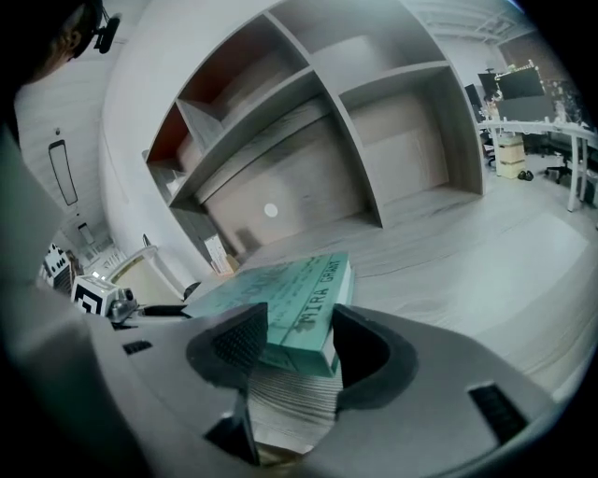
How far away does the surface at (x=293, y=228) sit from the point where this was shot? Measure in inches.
Roughly 18.6 in.
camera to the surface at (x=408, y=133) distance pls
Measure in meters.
0.246 m or so.
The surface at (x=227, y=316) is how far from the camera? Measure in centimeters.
It's roughly 7.0 cm from the lens.
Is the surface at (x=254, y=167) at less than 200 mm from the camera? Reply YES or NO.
NO
